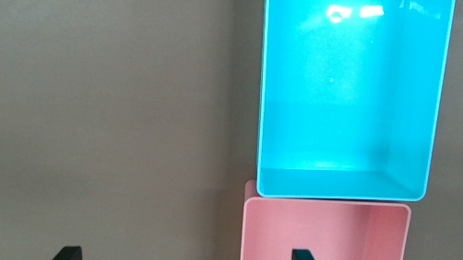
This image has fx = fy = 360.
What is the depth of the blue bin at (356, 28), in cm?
49.4
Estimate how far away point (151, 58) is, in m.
0.56
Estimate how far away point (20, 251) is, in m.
0.64
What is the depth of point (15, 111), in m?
0.59
